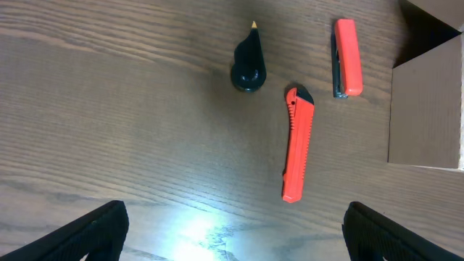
Measure the sideways offset of the red cutter at (300, 102) from the jaws. Give it in centimeters. Just the number. Use signs: + is right.
Answer:
+8.7
How far does the arm still need to advance before the fingertips are even with the red cutter at (300, 102) (centimeters)? Just the number.
Answer:
22.1
